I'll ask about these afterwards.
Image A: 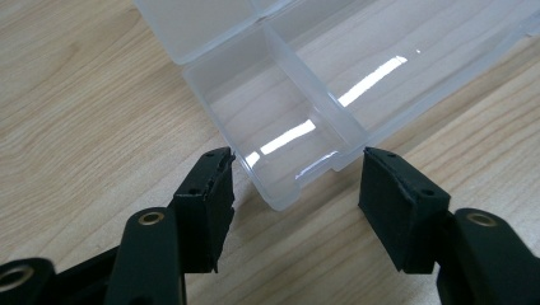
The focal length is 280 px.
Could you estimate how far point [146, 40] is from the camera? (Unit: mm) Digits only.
153
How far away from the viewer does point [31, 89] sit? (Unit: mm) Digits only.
152
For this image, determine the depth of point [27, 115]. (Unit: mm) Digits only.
146
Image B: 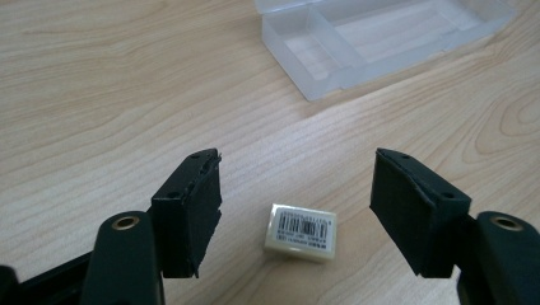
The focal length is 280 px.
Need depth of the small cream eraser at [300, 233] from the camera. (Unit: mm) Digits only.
127
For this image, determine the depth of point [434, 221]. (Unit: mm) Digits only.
67
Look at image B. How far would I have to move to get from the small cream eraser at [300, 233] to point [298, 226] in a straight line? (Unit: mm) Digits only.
3
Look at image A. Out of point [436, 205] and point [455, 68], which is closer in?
point [436, 205]
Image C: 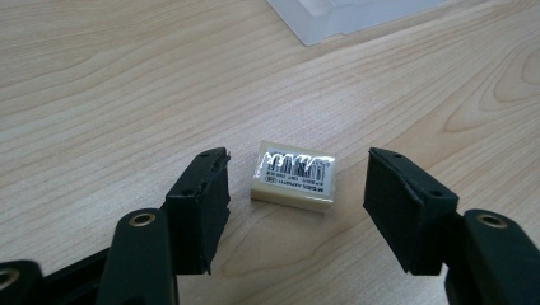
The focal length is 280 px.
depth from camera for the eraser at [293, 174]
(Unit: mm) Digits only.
110
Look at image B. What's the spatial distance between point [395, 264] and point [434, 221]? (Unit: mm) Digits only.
83
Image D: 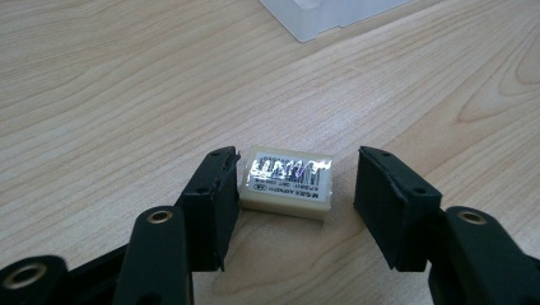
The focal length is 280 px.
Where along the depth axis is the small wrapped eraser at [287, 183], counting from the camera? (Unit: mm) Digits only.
101
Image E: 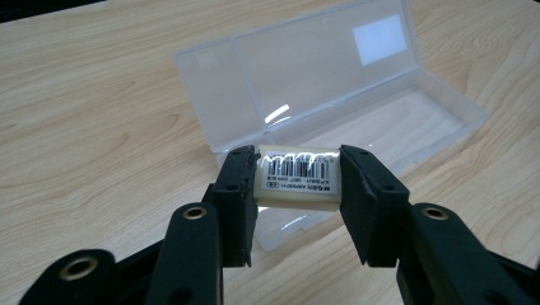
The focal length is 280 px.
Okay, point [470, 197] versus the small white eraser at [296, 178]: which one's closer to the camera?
small white eraser at [296, 178]
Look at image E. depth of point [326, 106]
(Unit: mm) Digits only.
228
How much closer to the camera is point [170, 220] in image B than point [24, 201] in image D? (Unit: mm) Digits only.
41
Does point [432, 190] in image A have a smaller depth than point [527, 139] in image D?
yes
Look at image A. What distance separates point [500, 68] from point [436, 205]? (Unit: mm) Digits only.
97
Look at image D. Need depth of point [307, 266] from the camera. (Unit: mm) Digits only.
97
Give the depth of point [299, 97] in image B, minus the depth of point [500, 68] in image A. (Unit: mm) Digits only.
65
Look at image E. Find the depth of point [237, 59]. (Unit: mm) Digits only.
195
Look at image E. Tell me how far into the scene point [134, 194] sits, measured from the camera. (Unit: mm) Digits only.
193
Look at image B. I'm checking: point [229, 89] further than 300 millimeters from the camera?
no
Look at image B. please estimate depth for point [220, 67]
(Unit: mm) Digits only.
192
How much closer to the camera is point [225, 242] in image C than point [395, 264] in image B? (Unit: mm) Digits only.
31
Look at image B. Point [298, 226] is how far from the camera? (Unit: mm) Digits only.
129
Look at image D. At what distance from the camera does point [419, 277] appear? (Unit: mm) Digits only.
95
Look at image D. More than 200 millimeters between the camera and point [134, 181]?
no
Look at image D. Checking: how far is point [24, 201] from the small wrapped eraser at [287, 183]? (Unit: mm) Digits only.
105
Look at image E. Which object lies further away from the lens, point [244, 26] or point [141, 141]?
point [244, 26]
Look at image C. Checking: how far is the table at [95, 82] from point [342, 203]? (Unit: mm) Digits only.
133
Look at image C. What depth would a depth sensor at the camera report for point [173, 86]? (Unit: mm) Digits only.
141
